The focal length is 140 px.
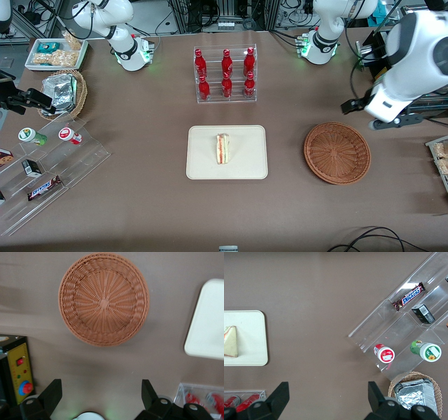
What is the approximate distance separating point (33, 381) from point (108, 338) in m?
0.41

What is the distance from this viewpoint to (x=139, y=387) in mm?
587

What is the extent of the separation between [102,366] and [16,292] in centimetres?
42.8

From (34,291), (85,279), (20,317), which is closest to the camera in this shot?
(85,279)

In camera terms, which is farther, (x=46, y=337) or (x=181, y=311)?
(x=46, y=337)

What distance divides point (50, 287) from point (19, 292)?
122 mm

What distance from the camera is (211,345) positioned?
0.50 meters

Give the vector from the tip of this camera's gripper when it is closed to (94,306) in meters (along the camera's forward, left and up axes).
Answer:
(0.311, 0.051, 0.161)

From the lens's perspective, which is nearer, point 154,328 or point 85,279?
point 85,279

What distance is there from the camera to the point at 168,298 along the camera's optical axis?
1.519 ft

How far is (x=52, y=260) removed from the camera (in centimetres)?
45.3

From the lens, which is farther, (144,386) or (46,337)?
(46,337)

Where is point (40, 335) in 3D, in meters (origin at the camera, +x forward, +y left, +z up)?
(0.543, 0.292, 0.010)

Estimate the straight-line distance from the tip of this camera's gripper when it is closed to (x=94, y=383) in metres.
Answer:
0.47

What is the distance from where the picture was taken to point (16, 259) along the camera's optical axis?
1.512 feet

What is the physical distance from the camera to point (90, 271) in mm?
439

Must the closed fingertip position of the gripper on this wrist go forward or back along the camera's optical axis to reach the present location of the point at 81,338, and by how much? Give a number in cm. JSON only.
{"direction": "forward", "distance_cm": 30.8}

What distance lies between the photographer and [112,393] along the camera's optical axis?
607 mm

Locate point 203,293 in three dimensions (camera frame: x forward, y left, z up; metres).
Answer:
(0.445, -0.299, 0.148)

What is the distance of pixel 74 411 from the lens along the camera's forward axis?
0.66 metres

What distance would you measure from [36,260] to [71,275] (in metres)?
0.15

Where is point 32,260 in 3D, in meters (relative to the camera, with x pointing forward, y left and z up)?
(0.457, 0.272, 0.263)

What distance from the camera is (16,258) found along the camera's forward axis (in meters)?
0.46

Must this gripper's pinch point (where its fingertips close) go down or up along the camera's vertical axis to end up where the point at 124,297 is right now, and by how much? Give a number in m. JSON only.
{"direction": "up", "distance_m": 0.190}

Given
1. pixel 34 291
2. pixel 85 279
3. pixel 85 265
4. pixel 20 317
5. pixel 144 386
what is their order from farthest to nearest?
pixel 20 317 → pixel 34 291 → pixel 85 279 → pixel 85 265 → pixel 144 386

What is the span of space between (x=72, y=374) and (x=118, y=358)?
217 mm

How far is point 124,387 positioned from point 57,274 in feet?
1.69
